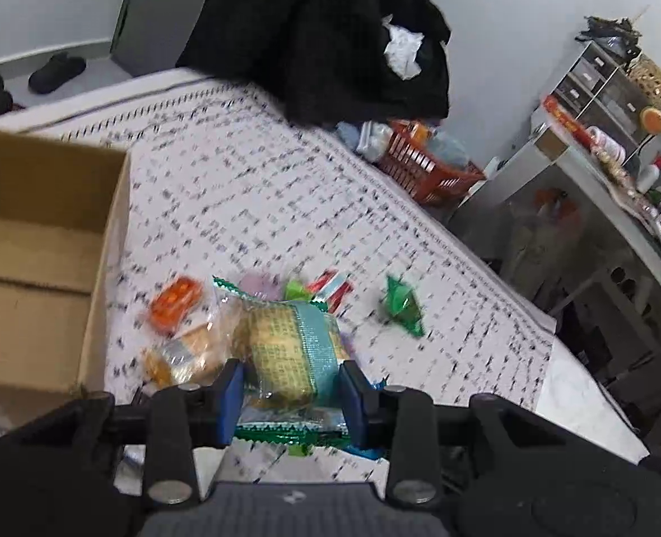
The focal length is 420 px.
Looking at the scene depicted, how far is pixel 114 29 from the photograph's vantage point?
1.26 m

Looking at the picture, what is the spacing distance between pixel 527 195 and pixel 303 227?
62.7cm

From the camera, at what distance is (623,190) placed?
514mm

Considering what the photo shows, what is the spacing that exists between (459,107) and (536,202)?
0.950 ft

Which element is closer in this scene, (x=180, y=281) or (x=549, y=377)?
(x=180, y=281)

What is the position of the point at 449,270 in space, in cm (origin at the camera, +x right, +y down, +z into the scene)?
(15.6, 0.3, 53.2)

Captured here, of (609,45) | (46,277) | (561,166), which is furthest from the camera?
(609,45)

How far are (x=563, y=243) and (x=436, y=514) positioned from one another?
881 mm

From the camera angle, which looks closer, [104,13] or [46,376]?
[46,376]

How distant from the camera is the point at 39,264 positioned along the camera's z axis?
27.5 centimetres

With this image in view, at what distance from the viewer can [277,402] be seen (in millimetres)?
138

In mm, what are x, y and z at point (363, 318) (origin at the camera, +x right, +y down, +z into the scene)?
(33, 50, 412)

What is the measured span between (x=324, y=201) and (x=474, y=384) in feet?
0.90

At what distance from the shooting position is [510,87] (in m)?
0.83

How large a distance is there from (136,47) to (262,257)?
1.35 metres

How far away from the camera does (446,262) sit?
1.778 feet

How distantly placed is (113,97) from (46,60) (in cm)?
107.2

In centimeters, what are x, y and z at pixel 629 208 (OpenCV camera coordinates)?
(41.7, -8.3, 46.4)

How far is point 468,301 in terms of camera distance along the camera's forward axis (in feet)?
1.67

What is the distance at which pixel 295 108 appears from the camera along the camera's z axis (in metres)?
0.56

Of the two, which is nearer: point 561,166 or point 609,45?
point 561,166

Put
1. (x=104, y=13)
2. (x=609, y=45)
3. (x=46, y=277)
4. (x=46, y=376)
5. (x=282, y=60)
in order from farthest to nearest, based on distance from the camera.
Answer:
(x=104, y=13), (x=609, y=45), (x=282, y=60), (x=46, y=277), (x=46, y=376)

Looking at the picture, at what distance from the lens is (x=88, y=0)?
105.1cm
